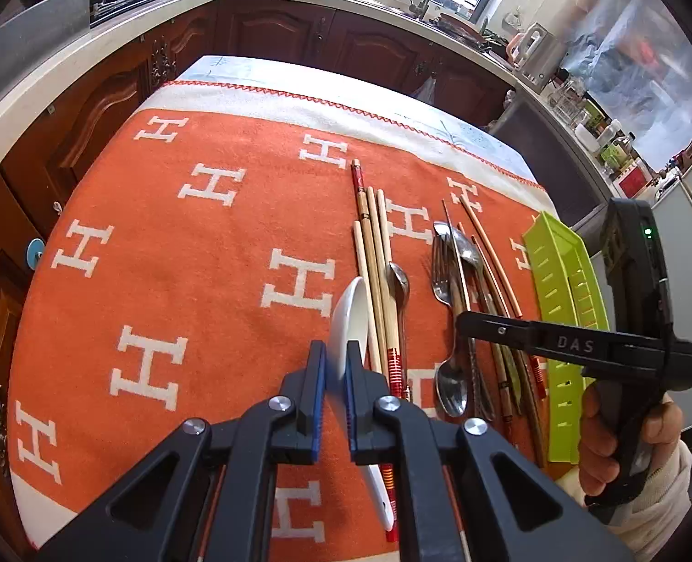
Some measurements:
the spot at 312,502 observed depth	5.0 inches
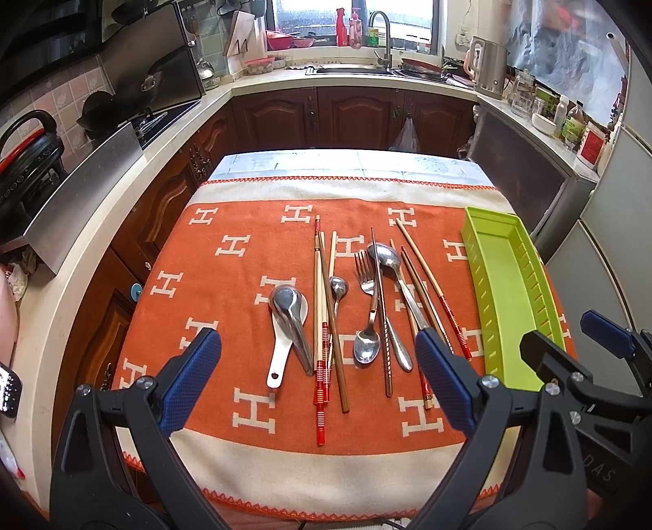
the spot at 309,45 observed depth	42.2 inches
